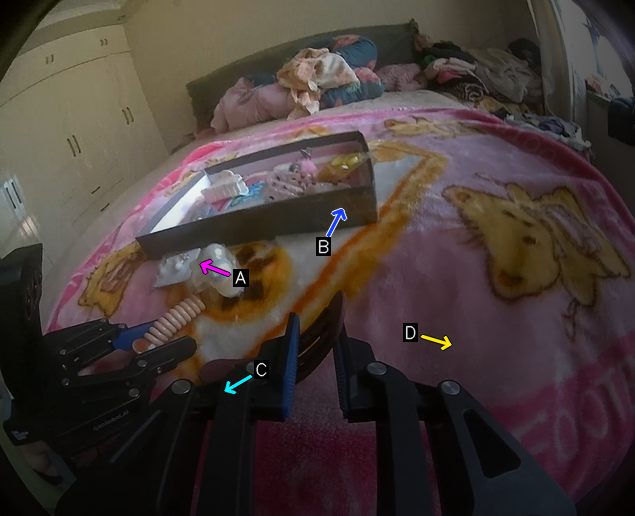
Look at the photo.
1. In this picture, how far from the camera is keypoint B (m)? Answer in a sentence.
Along the camera's viewing axis, keypoint B is 0.210 meters out.
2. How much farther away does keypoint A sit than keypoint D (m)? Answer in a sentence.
The camera's distance to keypoint A is greater than its distance to keypoint D by 0.068 meters.
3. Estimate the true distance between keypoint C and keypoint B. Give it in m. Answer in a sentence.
distance from keypoint C to keypoint B is roughly 0.176 meters
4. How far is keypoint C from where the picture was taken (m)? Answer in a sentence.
In this image, the depth of keypoint C is roughly 0.064 meters.
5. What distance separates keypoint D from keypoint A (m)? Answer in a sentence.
A straight line from keypoint D to keypoint A would be 0.185 meters long.
